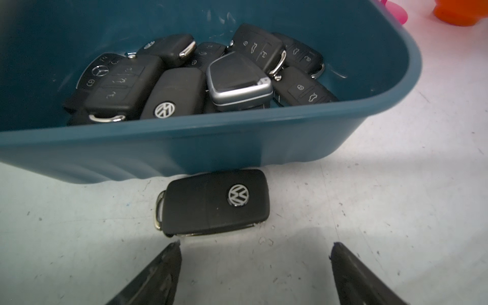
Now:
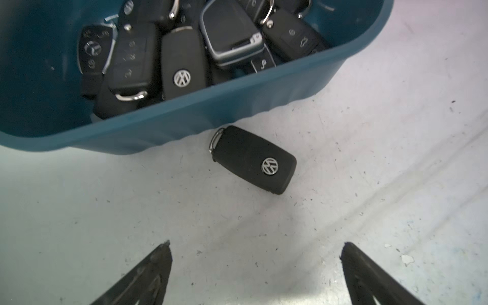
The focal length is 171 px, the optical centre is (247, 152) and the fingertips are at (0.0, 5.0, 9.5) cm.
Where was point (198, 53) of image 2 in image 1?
[192, 90]
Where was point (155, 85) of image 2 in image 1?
[137, 111]
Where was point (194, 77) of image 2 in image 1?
[177, 111]
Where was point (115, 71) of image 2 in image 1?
[98, 91]
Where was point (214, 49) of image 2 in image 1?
[215, 88]
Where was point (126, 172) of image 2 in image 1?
[71, 199]
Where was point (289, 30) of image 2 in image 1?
[297, 85]
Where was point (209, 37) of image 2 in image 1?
[212, 78]
